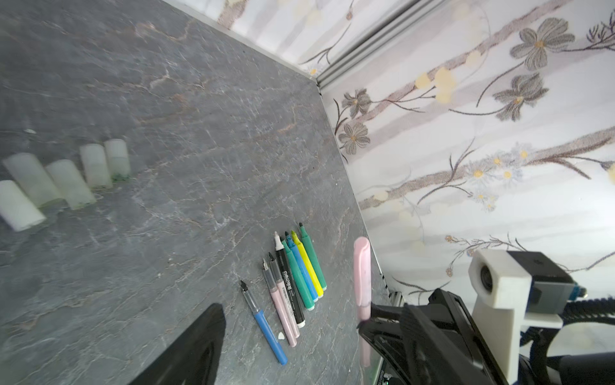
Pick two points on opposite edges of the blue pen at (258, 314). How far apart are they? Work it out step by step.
True span ≈ 12.1 cm
Edge pixels: (240, 281), (285, 363)
Span in the image = √((285 − 240)² + (363 − 281)²) = 94 px
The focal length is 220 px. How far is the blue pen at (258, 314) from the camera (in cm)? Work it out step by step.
Depth = focal length × true span / span in the image = 220 × 12.1 / 94 = 28.3 cm
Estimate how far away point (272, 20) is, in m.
0.46
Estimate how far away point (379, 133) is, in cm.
68.9
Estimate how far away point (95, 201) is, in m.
0.18
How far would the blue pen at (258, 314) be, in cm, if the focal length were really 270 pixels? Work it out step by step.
Depth = focal length × true span / span in the image = 270 × 12.1 / 94 = 34.8 cm
